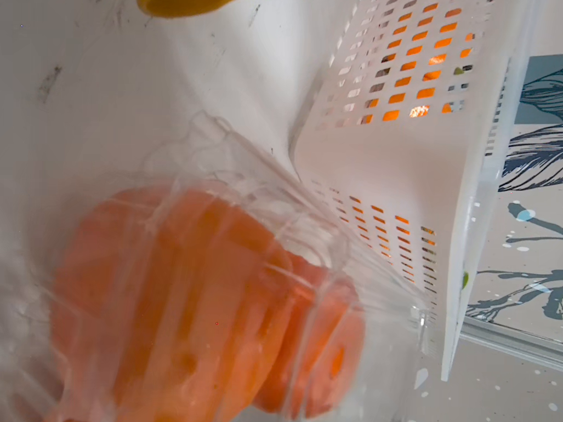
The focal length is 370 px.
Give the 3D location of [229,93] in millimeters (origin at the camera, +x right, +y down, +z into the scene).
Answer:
(-26, -53, 182)

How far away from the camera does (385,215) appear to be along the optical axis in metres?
0.21

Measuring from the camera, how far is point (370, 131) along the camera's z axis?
20.6 cm

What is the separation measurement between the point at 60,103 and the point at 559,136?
0.50 meters

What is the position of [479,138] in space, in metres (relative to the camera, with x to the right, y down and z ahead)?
(0.078, -0.027, 0.168)

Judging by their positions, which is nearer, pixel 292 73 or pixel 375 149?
pixel 375 149

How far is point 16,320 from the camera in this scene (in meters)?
0.10

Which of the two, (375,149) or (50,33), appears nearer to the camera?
(50,33)

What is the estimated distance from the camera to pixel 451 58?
20.1cm

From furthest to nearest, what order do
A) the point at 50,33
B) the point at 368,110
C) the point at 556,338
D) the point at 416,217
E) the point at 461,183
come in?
1. the point at 556,338
2. the point at 368,110
3. the point at 416,217
4. the point at 461,183
5. the point at 50,33

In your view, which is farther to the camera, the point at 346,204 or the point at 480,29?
the point at 346,204

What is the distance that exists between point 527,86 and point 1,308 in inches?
18.60

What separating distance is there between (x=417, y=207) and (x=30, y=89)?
0.542ft

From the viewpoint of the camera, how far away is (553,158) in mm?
481

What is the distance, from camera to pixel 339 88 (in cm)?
24.3

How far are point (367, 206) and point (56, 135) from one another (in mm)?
165

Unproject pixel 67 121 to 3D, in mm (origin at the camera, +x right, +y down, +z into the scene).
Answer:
(-69, -27, 111)

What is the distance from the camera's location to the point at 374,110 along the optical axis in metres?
0.21

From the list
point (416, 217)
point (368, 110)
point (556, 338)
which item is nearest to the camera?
point (416, 217)

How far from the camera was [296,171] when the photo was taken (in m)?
0.25

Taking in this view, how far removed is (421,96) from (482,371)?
2.735 feet

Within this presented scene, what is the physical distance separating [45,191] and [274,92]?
0.463ft

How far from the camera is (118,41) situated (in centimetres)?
12.3
